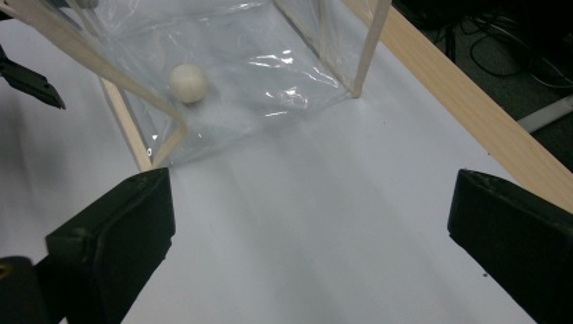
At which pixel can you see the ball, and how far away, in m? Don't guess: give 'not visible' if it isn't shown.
(188,83), 0.306 m

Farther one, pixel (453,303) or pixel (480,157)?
My answer is pixel (480,157).

